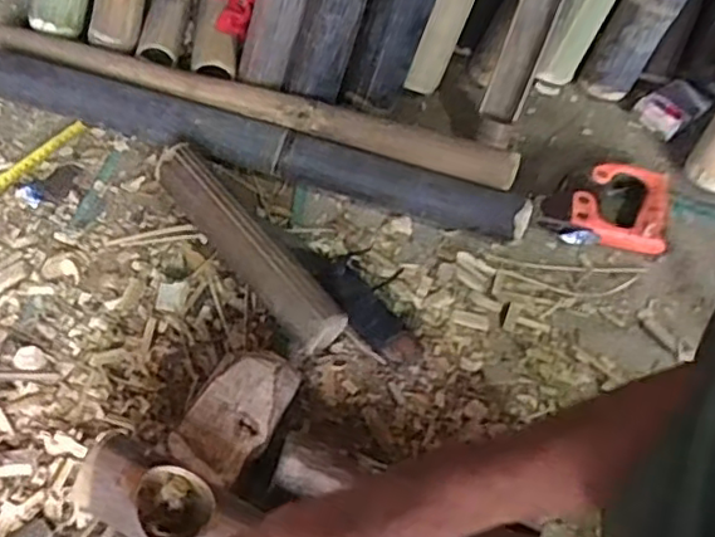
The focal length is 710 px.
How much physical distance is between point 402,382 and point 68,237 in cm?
37.6

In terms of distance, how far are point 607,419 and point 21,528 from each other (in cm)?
44.6

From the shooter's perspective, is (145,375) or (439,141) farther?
(439,141)

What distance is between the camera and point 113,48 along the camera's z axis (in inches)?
33.14

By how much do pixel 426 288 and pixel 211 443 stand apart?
0.957 feet

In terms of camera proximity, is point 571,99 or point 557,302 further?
point 571,99

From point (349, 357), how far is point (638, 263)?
13.94 inches

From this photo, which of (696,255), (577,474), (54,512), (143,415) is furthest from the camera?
(696,255)

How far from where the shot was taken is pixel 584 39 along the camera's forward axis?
961mm

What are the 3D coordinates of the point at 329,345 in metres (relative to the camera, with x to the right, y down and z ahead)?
(-0.030, 0.076, 0.724)

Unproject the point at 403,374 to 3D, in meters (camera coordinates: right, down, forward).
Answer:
(0.042, 0.102, 0.722)

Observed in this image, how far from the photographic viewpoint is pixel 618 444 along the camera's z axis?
1.334 ft

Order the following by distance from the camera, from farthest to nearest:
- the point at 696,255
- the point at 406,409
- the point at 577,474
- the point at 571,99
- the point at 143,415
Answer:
1. the point at 571,99
2. the point at 696,255
3. the point at 406,409
4. the point at 143,415
5. the point at 577,474

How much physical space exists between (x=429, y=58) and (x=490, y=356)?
0.383m

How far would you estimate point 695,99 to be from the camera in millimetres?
1014

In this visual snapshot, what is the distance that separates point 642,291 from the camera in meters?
0.831

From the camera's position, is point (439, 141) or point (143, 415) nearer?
point (143, 415)

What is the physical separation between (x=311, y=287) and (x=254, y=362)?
104 mm

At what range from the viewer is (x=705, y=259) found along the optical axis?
862 mm

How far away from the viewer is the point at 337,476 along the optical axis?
590 mm

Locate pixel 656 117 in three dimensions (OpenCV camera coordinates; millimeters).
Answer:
(371, -193, 964)

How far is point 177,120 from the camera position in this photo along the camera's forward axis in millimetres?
769

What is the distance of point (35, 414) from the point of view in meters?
0.619
